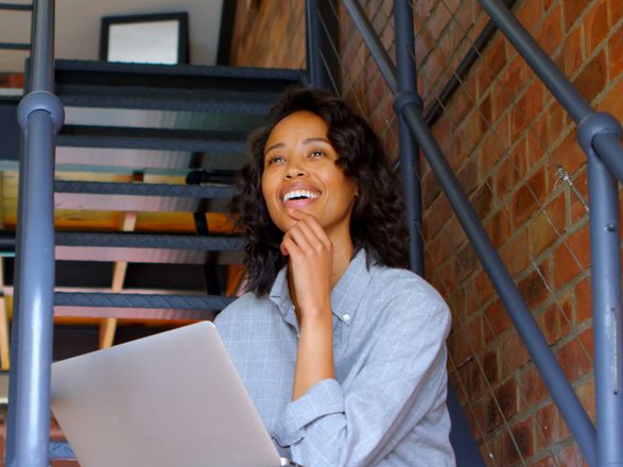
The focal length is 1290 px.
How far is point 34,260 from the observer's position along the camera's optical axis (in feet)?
5.99

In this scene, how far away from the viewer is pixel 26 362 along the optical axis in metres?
1.71

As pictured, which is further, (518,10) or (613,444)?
(518,10)

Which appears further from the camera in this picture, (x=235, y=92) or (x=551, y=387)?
(x=235, y=92)

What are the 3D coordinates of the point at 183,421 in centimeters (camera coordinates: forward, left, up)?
(162, 16, -24)

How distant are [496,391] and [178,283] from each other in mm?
3978

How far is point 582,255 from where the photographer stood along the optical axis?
2065mm

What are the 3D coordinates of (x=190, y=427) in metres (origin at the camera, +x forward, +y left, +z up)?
(1.61, 0.15, -0.24)

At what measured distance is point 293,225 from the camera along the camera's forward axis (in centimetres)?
202

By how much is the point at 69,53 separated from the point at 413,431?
4.90 m

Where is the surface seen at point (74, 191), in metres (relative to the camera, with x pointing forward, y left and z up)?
(3.31, 0.61, 0.11)

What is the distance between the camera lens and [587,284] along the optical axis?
79.7 inches

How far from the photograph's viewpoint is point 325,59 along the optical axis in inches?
154

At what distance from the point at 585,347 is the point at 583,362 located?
3cm

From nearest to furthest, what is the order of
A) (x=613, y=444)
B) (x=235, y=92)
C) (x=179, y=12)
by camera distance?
(x=613, y=444), (x=235, y=92), (x=179, y=12)

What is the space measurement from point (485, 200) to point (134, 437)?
1.13 meters

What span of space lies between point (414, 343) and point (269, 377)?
33cm

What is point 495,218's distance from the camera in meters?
2.52

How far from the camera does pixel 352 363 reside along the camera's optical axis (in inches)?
75.0

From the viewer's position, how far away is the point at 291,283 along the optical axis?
2.14m

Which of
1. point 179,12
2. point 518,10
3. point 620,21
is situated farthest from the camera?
point 179,12

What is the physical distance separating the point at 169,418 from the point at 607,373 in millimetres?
542

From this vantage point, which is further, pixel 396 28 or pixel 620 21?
pixel 396 28
